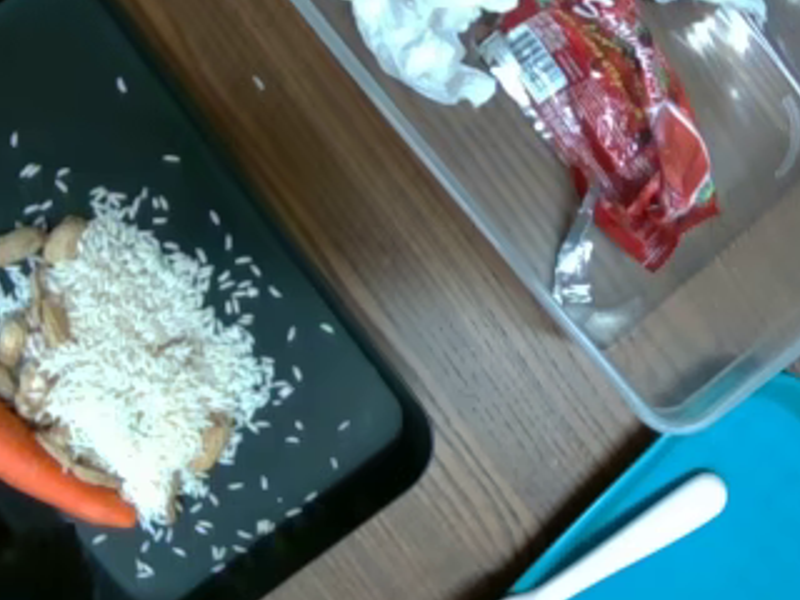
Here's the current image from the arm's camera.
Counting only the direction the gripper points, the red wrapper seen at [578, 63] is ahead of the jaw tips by 0.28 meters.
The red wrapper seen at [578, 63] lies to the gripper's right.
